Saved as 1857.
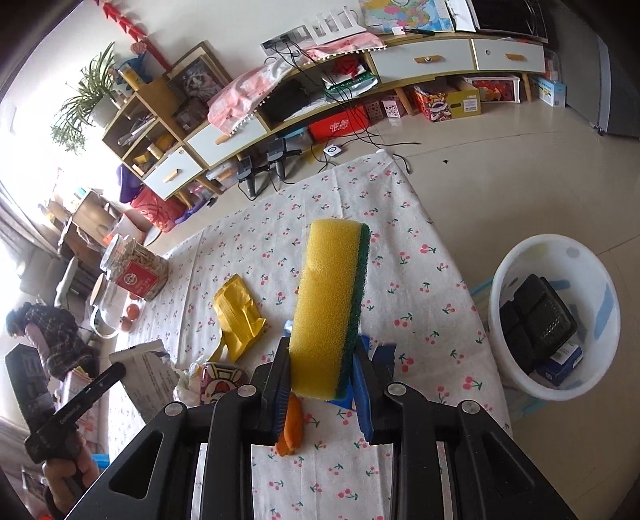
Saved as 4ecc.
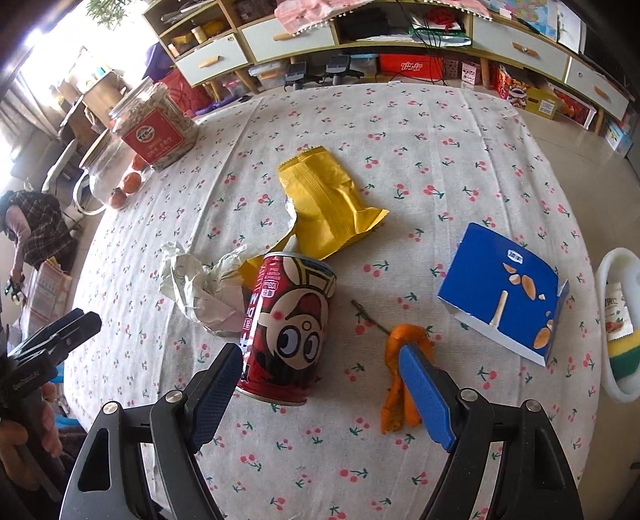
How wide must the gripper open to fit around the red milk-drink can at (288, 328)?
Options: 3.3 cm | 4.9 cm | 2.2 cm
4.9 cm
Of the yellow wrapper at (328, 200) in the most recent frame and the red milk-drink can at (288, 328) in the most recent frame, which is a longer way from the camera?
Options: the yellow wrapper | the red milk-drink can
the yellow wrapper
